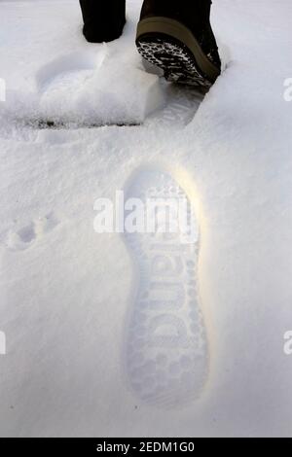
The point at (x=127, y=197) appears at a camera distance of 809 millimeters.
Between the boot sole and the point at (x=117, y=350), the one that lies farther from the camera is the boot sole.
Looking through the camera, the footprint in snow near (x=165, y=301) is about 725 millimeters away.
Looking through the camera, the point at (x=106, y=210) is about 786 millimeters away.
